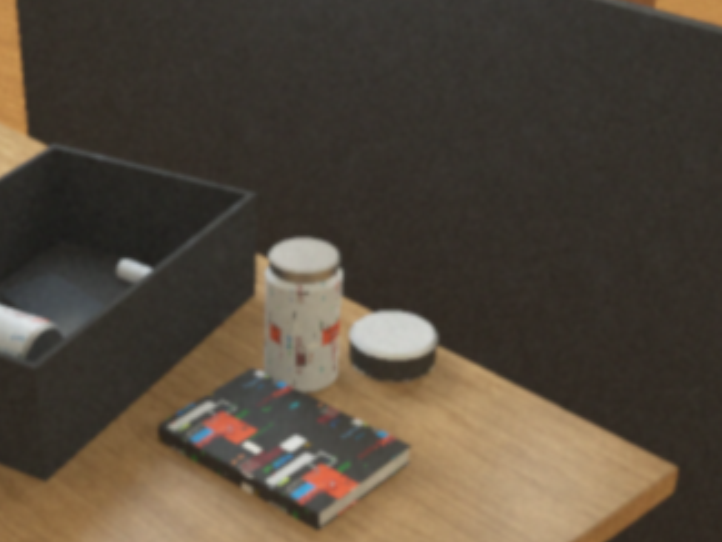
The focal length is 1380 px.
Of point <116, 418> and point <614, 49>, the one farther from the camera is point <614, 49>.
Of point <249, 309> and the book at <285, 447>, the one farther from the camera is point <249, 309>.
Of the jar at <303, 314> and point <36, 107>, the one farther from the camera is point <36, 107>.
Of the can at <392, 347> and point <134, 134>, the one farther from the camera is point <134, 134>.
